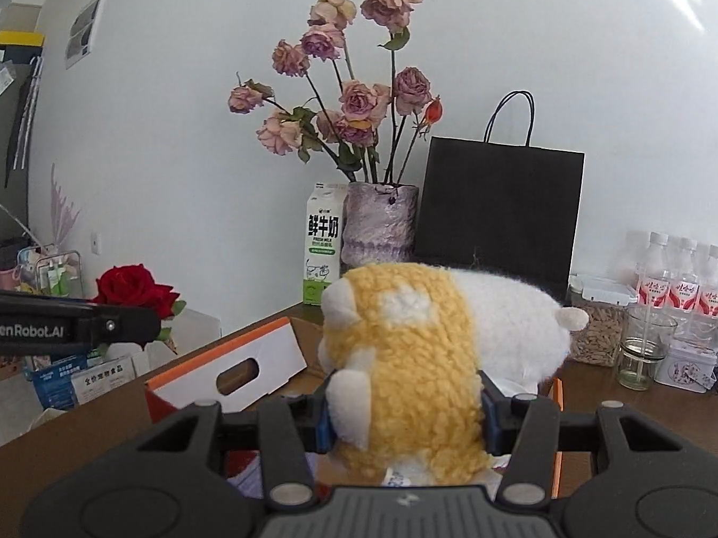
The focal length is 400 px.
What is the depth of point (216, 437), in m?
0.07
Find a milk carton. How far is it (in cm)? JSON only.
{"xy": [324, 225], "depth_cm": 71.9}
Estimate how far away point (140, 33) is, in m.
0.94
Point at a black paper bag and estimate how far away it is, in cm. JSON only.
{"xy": [498, 208], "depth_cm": 59.8}
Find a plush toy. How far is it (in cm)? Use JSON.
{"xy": [409, 333], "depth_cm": 12.5}
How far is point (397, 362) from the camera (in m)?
0.12
